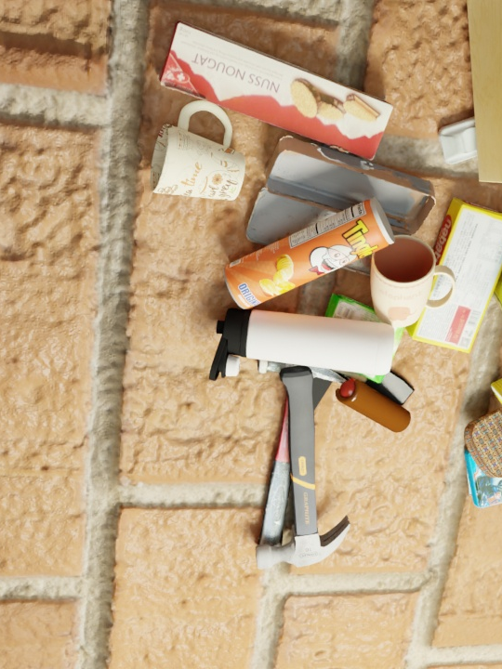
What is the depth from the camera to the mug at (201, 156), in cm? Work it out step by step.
Edges: (198, 100), (198, 198)
Physical span across the line of sight ≈ 11.7 cm
Apparent span = 198 - 100 = 98 px
Focal length ≈ 850 px
Depth = focal length * physical span / apparent span = 850 * 11.7 / 98 = 101.5 cm
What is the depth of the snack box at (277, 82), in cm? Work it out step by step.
Edges: (168, 53), (384, 131)
Physical span across the line of sight ≈ 27.6 cm
Apparent span = sqrt((384 - 168)^2 + (131 - 53)^2) = 230 px
Depth = focal length * physical span / apparent span = 850 * 27.6 / 230 = 102.0 cm
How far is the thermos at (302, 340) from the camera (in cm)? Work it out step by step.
Edges: (219, 343), (396, 343)
Physical span across the line of sight ≈ 23.0 cm
Apparent span = 396 - 219 = 177 px
Depth = focal length * physical span / apparent span = 850 * 23.0 / 177 = 110.5 cm
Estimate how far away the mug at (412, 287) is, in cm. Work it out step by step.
Edges: (372, 306), (436, 258)
Physical span across the line of sight ≈ 10.3 cm
Apparent span = sqrt((436 - 372)^2 + (306 - 258)^2) = 80 px
Depth = focal length * physical span / apparent span = 850 * 10.3 / 80 = 109.4 cm
